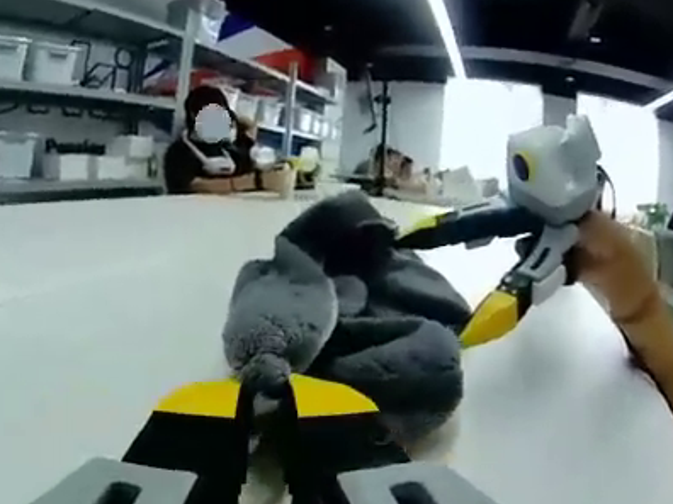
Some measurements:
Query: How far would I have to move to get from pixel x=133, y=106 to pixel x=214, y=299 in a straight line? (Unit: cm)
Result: 283.9 centimeters
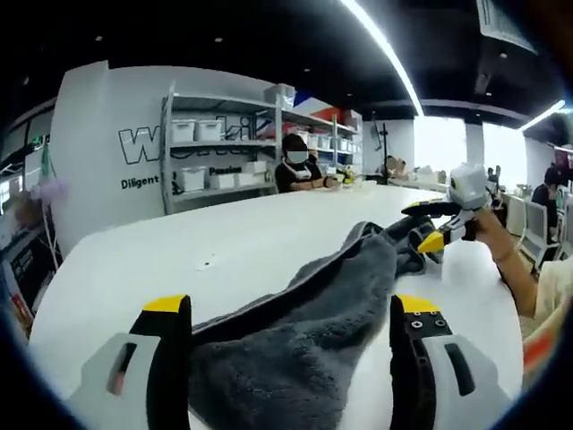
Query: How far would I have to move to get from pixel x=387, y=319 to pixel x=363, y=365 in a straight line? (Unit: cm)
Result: 8.3 centimeters
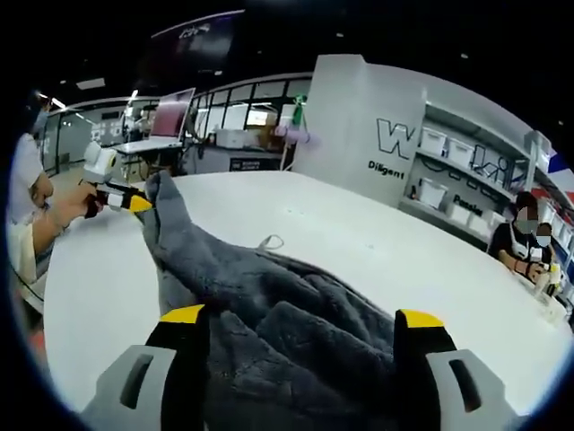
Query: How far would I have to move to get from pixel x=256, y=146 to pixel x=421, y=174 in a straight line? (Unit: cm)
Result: 237.2 centimeters
